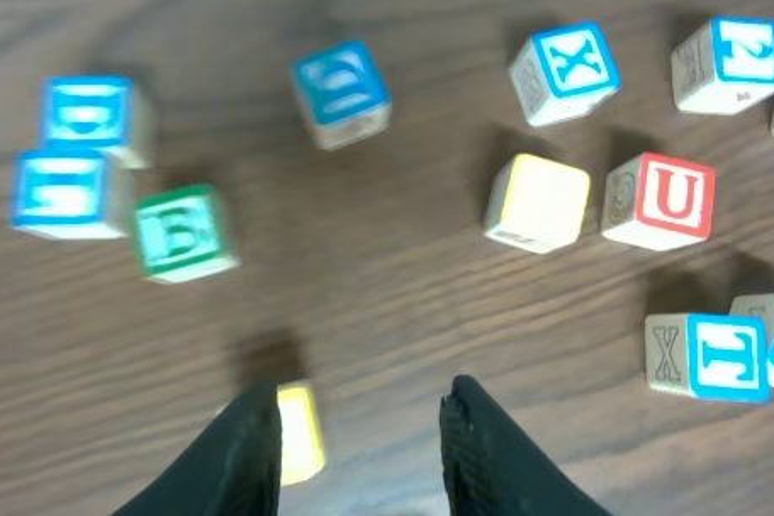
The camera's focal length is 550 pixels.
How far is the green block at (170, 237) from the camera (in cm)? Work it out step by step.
Physical span ≈ 3.4 cm
Edges: (137, 248), (225, 222)
Span in pixels = √((225 - 137)² + (248 - 222)²) = 92 px
Distance = focal length × physical span / span in pixels = 550 × 3.4 / 92 = 20.3 cm
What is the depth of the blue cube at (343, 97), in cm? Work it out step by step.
Physical span ≈ 3.9 cm
Edges: (325, 51), (360, 138)
Span in pixels = √((360 - 325)² + (138 - 51)²) = 94 px
Distance = focal length × physical span / span in pixels = 550 × 3.9 / 94 = 22.8 cm
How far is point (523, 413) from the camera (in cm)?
22.7
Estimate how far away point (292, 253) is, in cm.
23.7
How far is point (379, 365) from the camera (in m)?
0.23
